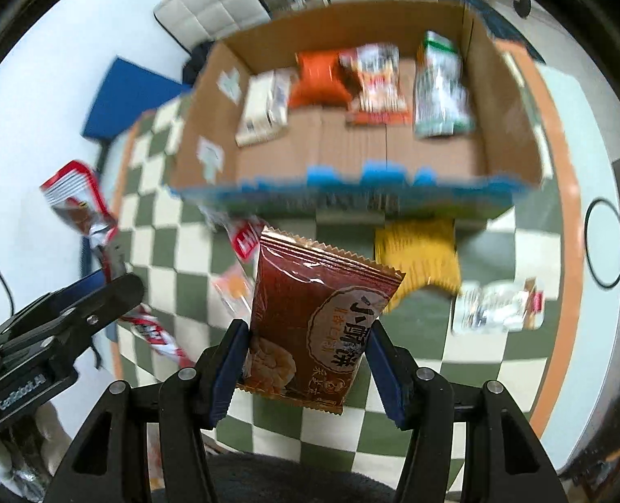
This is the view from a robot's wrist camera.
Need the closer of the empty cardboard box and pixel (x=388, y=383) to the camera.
I can't see the empty cardboard box here.
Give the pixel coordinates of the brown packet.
(x=315, y=321)
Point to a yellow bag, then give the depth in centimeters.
(x=419, y=254), 26 cm
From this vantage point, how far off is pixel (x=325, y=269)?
10 cm
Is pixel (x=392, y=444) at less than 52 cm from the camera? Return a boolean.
True
